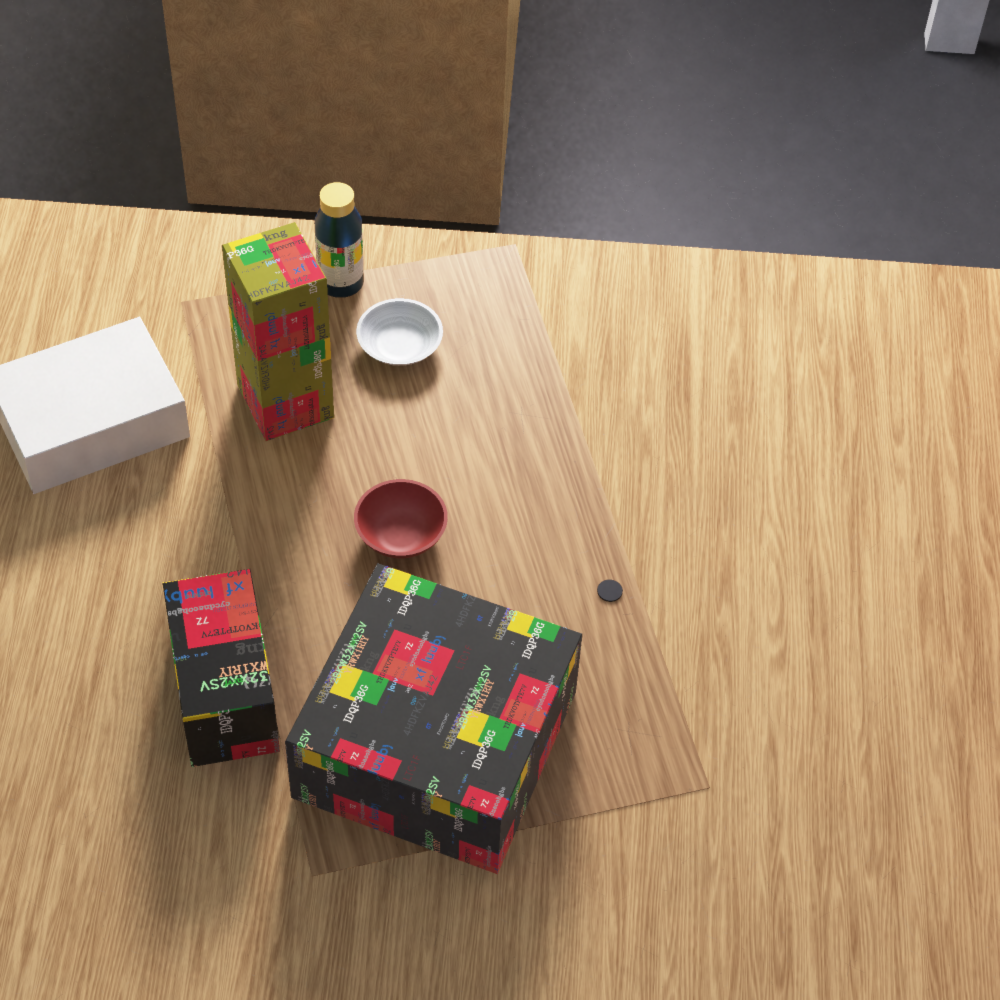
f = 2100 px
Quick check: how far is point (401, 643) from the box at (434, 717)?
0.2 ft
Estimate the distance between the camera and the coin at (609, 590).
5.7 ft
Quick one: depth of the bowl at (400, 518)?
5.8 ft
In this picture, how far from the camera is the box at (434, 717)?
5.1 ft
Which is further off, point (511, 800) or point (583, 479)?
point (583, 479)
